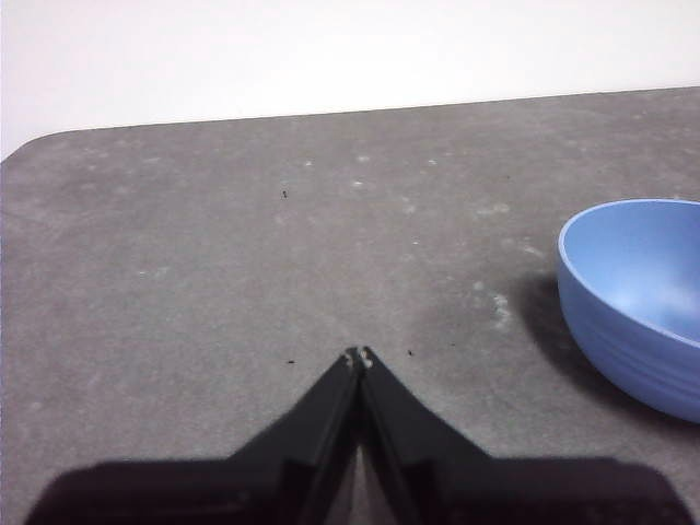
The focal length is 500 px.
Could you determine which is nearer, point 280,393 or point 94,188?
point 280,393

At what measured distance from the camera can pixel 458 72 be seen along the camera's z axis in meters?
0.771

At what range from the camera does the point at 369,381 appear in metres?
0.108

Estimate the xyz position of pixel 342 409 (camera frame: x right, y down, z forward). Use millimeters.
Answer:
(-3, 29, 98)

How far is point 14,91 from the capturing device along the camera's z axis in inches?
26.99

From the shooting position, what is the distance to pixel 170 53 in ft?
2.281

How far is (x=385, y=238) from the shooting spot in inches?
17.17

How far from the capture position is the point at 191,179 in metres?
0.563

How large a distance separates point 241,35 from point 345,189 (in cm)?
33.1

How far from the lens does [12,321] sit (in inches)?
13.81

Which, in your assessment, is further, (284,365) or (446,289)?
(446,289)

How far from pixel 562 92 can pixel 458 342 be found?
65.3 cm

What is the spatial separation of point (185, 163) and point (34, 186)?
6.46 inches

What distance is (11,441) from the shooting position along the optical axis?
26.3cm

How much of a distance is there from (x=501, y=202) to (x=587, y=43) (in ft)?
1.497

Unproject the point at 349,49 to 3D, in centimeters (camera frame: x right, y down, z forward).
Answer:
(-1.3, -31.3, 73.0)

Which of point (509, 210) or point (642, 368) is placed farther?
point (509, 210)

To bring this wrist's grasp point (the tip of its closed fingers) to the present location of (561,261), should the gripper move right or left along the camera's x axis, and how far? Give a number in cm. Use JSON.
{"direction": "right", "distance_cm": 10.6}

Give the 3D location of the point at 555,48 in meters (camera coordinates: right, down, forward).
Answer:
(0.304, -0.332, 0.773)

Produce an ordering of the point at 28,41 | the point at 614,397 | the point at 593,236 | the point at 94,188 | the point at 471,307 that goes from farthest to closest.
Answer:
the point at 28,41 > the point at 94,188 > the point at 471,307 > the point at 593,236 > the point at 614,397

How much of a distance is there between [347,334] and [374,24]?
0.551m

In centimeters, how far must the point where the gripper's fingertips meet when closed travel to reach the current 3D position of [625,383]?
17.7

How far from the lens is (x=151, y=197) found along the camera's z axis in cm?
52.5

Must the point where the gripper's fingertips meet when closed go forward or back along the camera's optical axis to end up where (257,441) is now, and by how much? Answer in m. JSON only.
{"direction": "back", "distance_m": 0.048}

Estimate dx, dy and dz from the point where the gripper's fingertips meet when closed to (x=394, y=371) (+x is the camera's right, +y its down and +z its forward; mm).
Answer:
(22, 38, 166)

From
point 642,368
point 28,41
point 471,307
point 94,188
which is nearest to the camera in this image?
point 642,368

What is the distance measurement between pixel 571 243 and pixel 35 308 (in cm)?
36.8
